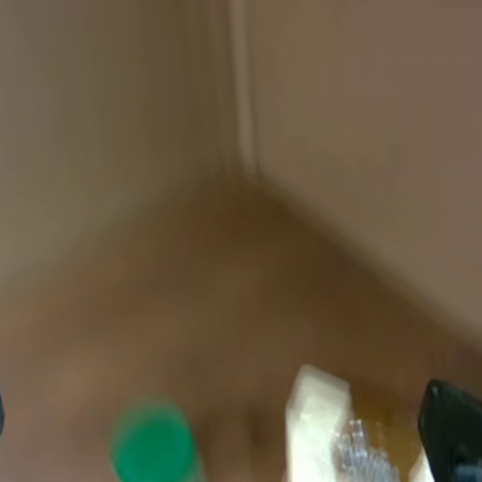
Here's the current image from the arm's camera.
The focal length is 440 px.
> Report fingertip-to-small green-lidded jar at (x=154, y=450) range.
28.5 centimeters
